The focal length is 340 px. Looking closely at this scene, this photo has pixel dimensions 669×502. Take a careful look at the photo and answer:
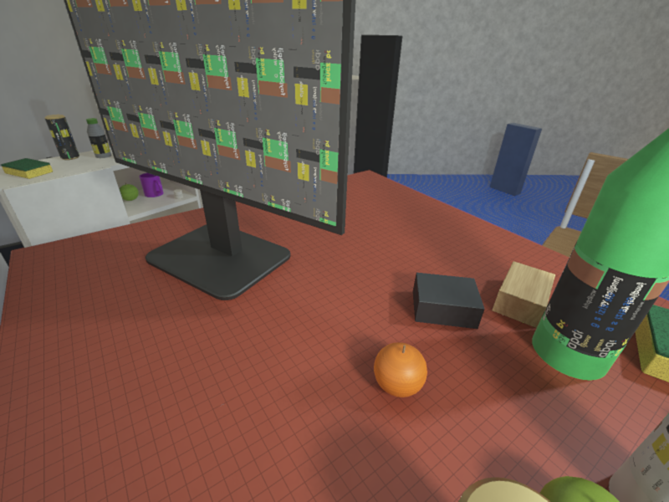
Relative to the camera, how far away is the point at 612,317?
1.209 feet

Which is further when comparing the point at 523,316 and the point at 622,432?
the point at 523,316

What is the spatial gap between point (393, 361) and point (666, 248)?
0.280m

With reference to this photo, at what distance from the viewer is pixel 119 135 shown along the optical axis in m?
0.617

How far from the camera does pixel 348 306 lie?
523 millimetres

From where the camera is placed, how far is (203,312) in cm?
50.4

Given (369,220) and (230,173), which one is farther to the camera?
(369,220)

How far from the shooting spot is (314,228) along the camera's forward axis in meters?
0.732

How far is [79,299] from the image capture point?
52.2 cm

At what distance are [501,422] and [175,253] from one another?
560 mm

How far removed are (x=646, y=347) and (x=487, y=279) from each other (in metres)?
0.219

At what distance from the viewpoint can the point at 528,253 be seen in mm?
666

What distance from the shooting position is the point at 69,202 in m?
1.031

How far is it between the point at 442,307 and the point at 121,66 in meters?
0.603

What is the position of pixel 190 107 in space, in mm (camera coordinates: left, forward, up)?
(205, 488, 204)

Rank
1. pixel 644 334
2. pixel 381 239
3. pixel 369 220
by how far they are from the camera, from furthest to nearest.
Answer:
pixel 369 220 > pixel 381 239 > pixel 644 334

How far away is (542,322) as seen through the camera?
44.7 cm

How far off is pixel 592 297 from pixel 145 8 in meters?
0.649

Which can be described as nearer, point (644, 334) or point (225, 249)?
point (644, 334)

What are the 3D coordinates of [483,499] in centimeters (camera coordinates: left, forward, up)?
(-9.2, 21.0, -15.2)

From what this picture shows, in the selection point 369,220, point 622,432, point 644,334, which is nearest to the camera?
point 622,432

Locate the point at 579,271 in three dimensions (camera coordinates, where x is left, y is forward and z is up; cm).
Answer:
(-27.2, 37.9, -2.3)

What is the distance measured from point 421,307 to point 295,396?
0.209 metres
